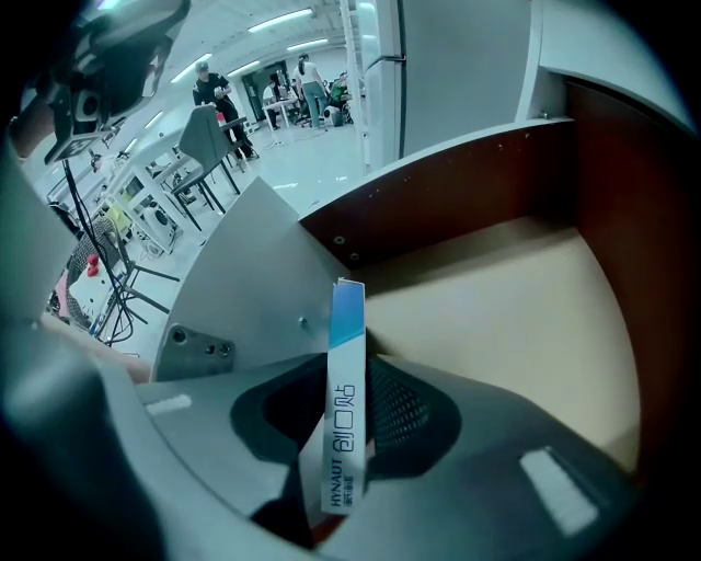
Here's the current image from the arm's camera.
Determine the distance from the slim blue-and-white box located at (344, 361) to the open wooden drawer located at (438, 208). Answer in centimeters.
14.0 cm.
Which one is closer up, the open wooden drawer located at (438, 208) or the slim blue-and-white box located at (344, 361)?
The slim blue-and-white box.
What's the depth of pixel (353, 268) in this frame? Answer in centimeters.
21.1 cm.
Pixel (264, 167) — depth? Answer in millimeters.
1621 mm.
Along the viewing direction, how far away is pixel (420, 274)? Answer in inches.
6.3 in.
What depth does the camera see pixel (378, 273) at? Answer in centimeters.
19.1 cm.
